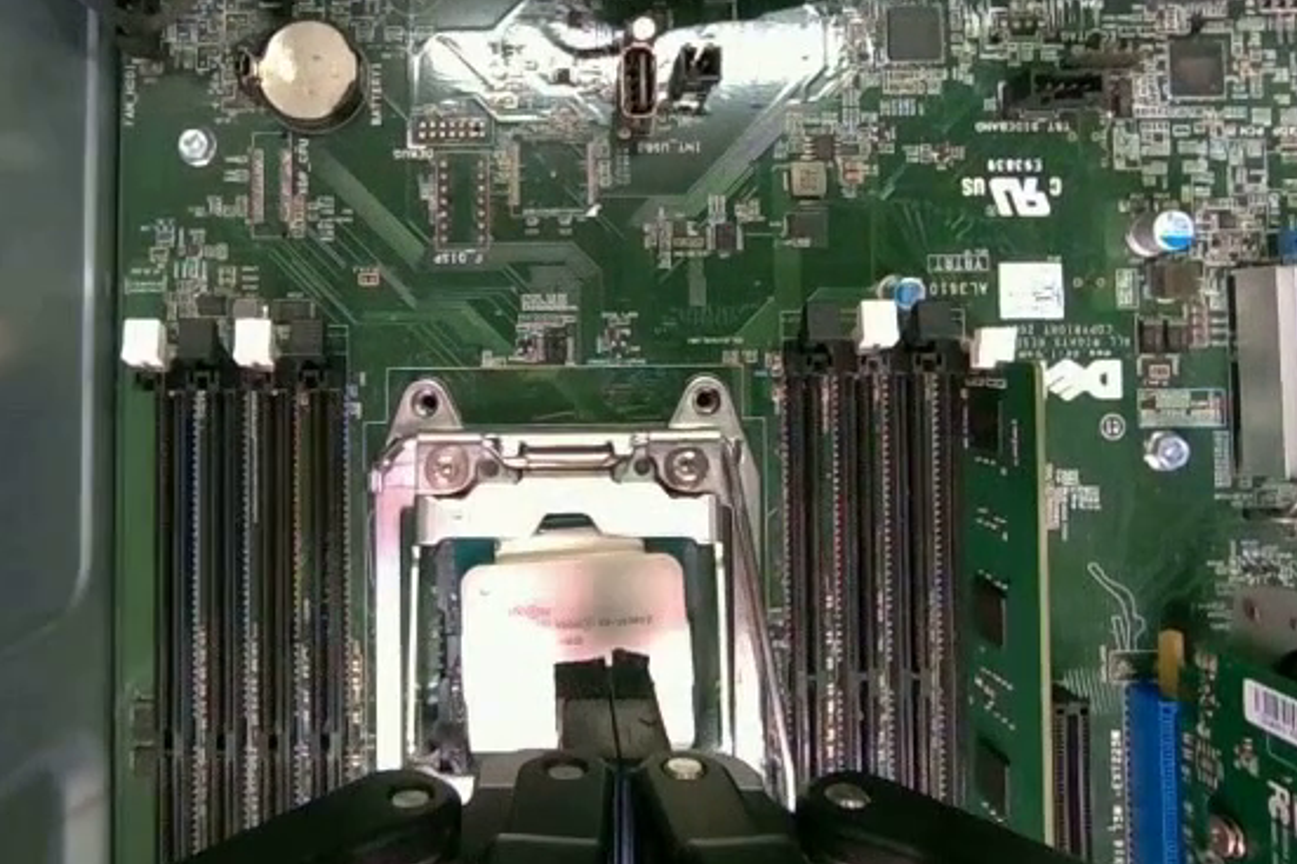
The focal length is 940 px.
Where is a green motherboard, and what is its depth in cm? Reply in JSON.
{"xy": [893, 236], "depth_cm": 18.9}
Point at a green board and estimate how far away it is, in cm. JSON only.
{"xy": [474, 236], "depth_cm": 18.9}
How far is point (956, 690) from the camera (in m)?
0.181
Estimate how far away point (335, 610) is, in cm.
18.2
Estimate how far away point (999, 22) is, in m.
0.190
